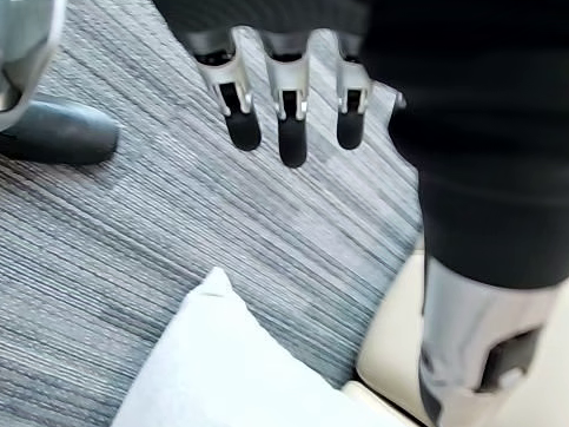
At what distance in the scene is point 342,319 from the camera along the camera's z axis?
1.842 feet

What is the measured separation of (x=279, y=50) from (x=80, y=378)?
0.437 metres

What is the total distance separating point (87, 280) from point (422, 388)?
1.369ft

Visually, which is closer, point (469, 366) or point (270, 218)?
point (469, 366)

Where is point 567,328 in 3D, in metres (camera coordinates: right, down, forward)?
(0.258, 0.105, 0.295)

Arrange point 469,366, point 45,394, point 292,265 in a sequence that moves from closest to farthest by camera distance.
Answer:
point 469,366 → point 45,394 → point 292,265

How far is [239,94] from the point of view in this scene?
157 millimetres

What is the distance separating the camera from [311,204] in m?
0.546

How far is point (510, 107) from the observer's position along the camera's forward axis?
49 mm

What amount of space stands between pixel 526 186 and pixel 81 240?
45.5 cm

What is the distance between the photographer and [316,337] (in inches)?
21.41

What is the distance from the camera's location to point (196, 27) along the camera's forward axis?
0.285 ft

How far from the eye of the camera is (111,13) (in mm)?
439

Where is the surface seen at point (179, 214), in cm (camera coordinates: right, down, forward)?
(-12.8, 0.1, 46.6)

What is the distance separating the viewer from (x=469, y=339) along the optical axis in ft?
0.237

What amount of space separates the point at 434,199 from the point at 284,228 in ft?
1.514

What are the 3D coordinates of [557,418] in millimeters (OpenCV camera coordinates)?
(225, 169, 266)

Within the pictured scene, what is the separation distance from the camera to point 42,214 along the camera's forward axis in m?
0.413

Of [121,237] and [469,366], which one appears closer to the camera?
[469,366]

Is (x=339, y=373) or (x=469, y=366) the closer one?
(x=469, y=366)

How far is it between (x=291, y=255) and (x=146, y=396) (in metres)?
0.246

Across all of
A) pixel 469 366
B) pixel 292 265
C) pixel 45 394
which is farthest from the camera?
pixel 292 265
